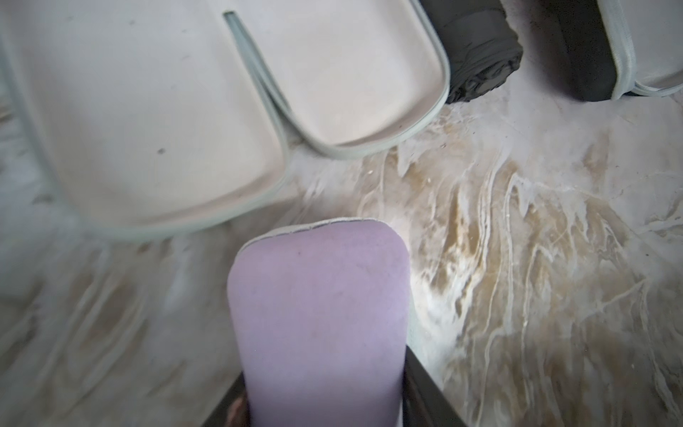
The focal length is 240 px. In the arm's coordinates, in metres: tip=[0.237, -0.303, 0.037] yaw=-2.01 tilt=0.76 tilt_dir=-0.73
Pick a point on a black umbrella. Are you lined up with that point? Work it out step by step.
Black umbrella: pixel (477, 48)
Going straight down, the gripper lands at: (324, 343)
Offset right in the image ≈ 0.078 m
Offset up in the image ≈ 0.148 m
Image right, in the arm's axes = (cos(yaw), sin(yaw)) = (cos(-2.01), sin(-2.01)) = (-0.425, -0.905)
Image up, in the arm's axes = (-sin(yaw), cos(yaw)) = (0.905, -0.425)
Move = offset right × image right + offset up × image up = 0.078 × (-0.425, -0.905) + 0.148 × (0.905, -0.425) = (0.101, -0.133) m
Target = tip + move = (0.237, -0.303) + (0.101, -0.133) = (0.338, -0.436) m
Length of the move = √(0.101² + (-0.133)²) = 0.167 m
Lined up (within 0.02 m)? 0.167 ≥ 0.02, so no
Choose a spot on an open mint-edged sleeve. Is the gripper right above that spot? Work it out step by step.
Open mint-edged sleeve: pixel (148, 111)
Going straight down, the gripper lands at: (324, 343)
Offset right in the image ≈ -0.089 m
Offset up in the image ≈ 0.103 m
Image right, in the arm's axes = (cos(yaw), sin(yaw)) = (cos(-2.01), sin(-2.01)) = (-0.425, -0.905)
Image up, in the arm's axes = (-sin(yaw), cos(yaw)) = (0.905, -0.425)
Move = offset right × image right + offset up × image up = -0.089 × (-0.425, -0.905) + 0.103 × (0.905, -0.425) = (0.131, 0.037) m
Target = tip + move = (0.237, -0.303) + (0.131, 0.037) = (0.368, -0.266) m
Length of the move = √(0.131² + 0.037²) = 0.136 m
Lined up (within 0.02 m)? 0.136 ≥ 0.02, so no
